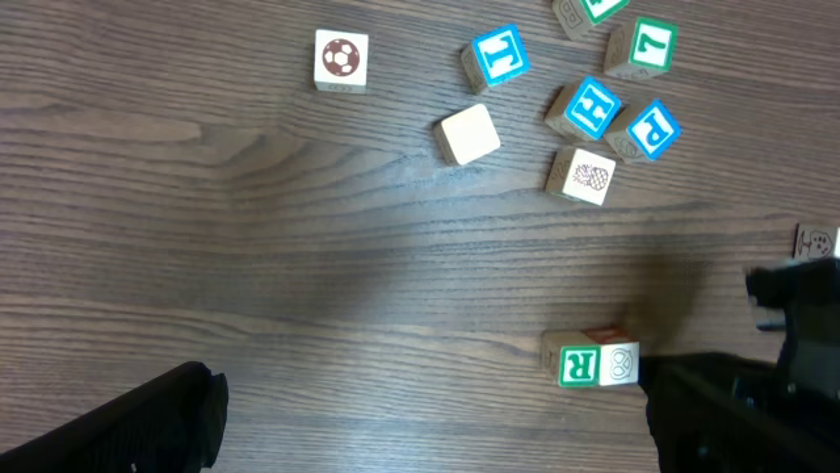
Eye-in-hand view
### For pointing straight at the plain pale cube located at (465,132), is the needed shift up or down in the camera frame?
up

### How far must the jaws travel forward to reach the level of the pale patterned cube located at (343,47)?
201 mm

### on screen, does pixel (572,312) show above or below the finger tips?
above

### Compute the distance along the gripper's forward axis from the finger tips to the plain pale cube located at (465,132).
195 mm

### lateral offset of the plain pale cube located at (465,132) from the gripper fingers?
right: 28 mm

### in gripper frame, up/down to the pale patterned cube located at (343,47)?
up: 63 mm

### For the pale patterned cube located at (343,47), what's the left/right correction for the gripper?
left: 45 mm

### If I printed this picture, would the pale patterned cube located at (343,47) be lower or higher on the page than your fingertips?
higher

